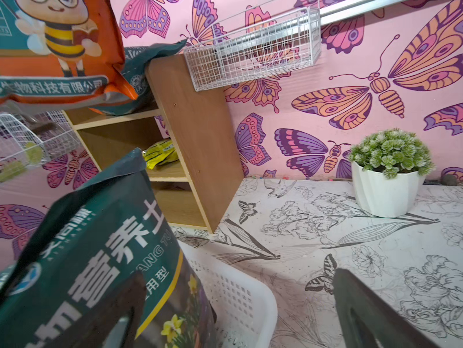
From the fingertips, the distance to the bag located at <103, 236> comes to 0.14 m.
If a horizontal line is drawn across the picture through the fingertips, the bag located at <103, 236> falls above it.
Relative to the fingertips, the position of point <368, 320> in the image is lower.
